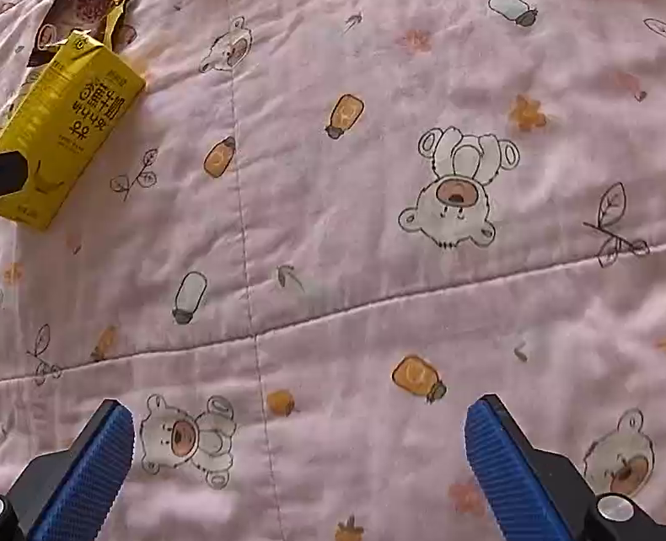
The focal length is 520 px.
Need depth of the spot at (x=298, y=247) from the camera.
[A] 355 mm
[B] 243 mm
[B]
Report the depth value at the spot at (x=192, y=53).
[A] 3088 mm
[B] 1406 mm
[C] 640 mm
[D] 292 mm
[D]
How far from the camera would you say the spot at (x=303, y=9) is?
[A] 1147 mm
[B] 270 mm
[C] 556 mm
[B]
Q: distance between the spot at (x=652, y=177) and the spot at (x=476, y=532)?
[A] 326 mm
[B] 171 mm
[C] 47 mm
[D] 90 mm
[B]
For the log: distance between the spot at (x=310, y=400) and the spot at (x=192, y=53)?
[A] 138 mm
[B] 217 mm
[B]
